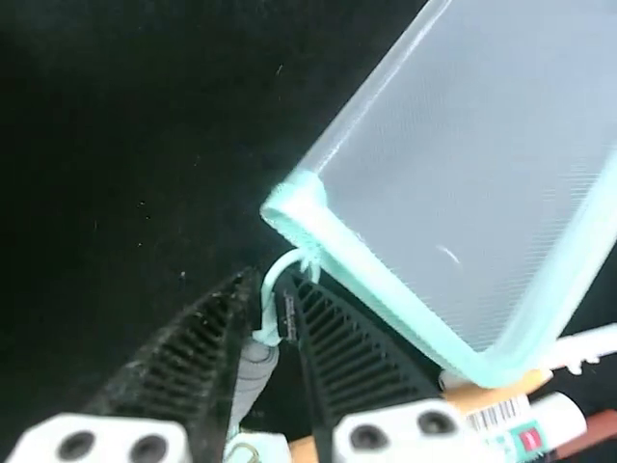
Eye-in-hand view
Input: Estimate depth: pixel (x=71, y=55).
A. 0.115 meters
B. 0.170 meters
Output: B
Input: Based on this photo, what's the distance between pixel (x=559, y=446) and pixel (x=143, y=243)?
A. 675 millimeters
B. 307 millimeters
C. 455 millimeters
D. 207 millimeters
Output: D
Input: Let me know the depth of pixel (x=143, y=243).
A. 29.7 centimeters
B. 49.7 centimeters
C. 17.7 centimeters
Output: C
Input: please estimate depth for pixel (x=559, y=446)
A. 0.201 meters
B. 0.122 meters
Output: A
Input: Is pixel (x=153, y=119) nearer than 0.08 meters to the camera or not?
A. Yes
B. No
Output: B
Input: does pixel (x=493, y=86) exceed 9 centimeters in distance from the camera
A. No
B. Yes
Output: B
